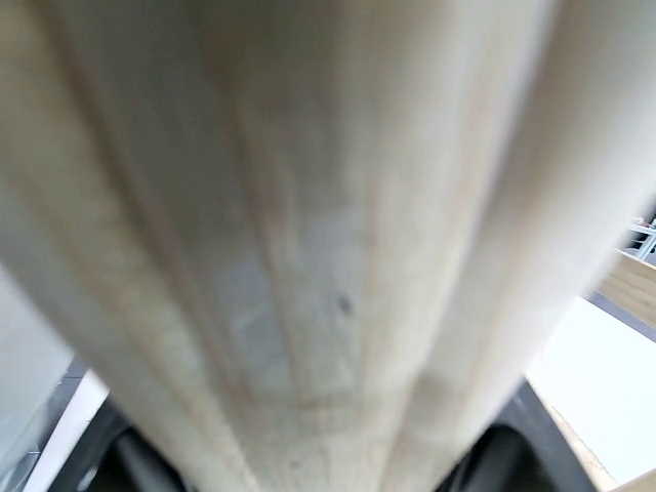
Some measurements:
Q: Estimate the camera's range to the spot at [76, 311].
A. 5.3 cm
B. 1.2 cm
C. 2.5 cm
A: A.
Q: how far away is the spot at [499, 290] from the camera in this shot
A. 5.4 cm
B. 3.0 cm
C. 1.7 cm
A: A.
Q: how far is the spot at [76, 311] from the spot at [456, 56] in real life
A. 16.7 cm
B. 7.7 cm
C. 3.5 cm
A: B.
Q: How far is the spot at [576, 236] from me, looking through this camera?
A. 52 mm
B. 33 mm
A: A.
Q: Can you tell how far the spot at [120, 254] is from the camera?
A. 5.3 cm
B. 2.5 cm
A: A.
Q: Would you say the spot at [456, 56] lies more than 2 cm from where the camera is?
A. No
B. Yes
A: B.
